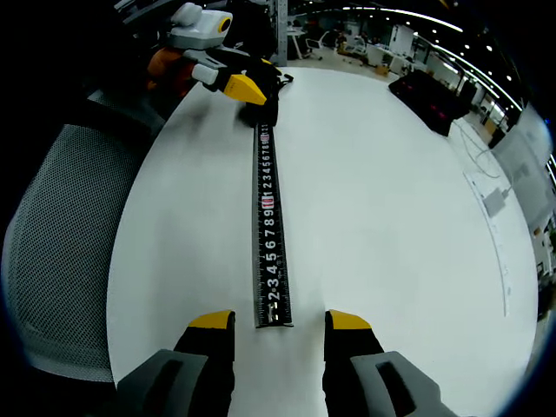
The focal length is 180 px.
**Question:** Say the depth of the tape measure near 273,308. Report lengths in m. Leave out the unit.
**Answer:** 0.116

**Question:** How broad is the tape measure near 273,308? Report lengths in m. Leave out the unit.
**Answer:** 0.024

